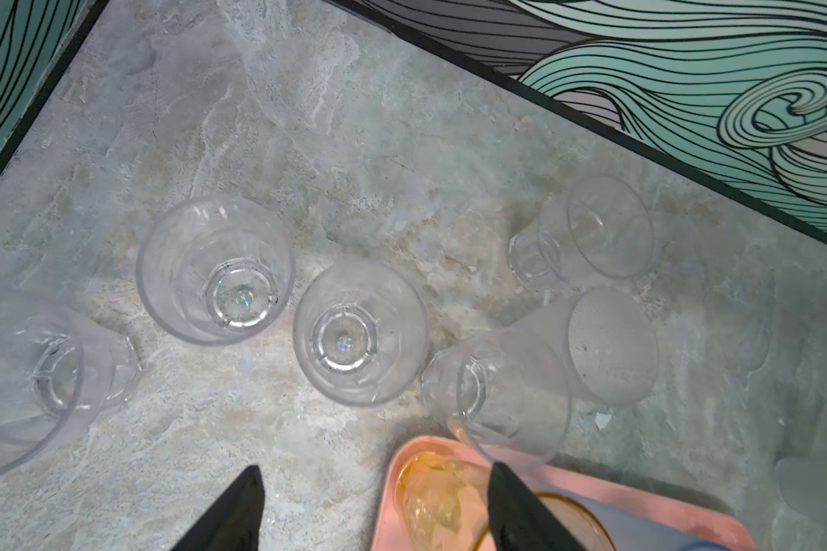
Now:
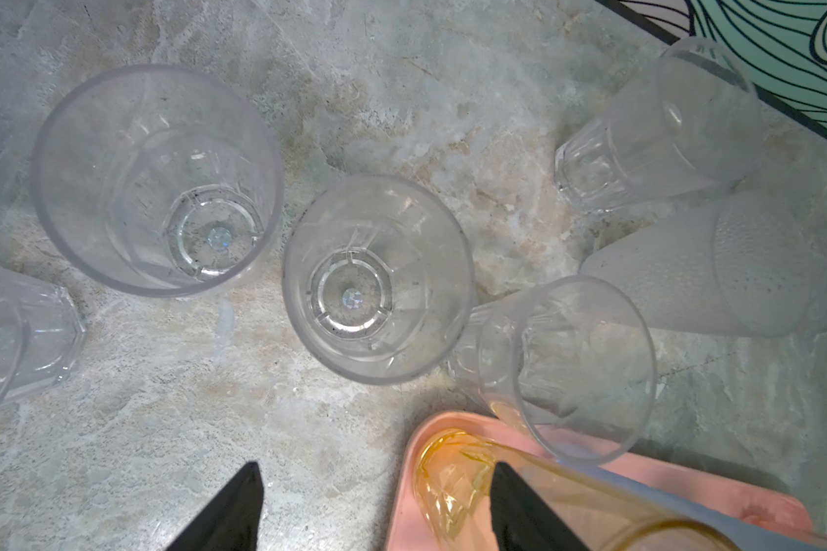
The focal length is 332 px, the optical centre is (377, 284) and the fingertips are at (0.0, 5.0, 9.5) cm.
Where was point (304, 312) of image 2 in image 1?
[307, 354]
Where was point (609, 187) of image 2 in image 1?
[543, 273]
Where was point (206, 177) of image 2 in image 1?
[236, 253]
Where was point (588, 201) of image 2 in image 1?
[530, 279]
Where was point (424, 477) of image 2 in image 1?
[403, 491]
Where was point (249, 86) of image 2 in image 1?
[268, 183]
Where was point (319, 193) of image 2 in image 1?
[320, 263]
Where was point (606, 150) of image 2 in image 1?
[539, 246]
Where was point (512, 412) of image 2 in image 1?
[471, 435]
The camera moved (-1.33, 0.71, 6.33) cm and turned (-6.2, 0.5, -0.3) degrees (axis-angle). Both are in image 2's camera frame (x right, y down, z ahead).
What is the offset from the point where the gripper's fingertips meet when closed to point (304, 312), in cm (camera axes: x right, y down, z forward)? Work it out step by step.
Same point in image 1: (307, 354)
Lens distortion: small
With the camera's turn undone = (307, 354) rotated by (6.2, -0.5, 0.3) degrees = (305, 317)
Shift in y = 317 - 312 = 5 px, too small to triangulate
Depth ≈ 14.0 cm
Right of the camera = (x - centre x) × depth / focal length = (304 - 377) × 14.0 / 332 = -3.1 cm
Down from the camera = (y - centre y) × depth / focal length = (312 - 284) × 14.0 / 332 = 1.2 cm
Offset = (right, down, depth) - fingertips = (-3.1, 1.2, 14.0) - (0.0, 5.0, 9.5) = (-3.1, -3.8, 4.5) cm
Between the fingers? no
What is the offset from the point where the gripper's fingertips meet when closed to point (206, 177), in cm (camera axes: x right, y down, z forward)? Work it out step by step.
Same point in image 1: (236, 253)
Lens distortion: small, but non-square pixels can throw off triangulation
Depth ≈ 20.5 cm
Right of the camera ≈ -10.6 cm
Down from the camera ≈ -6.2 cm
Offset = (right, down, depth) - fingertips = (-10.6, -6.2, 20.5) - (0.0, 5.0, 9.5) = (-10.6, -11.2, 11.0) cm
Between the fingers? no
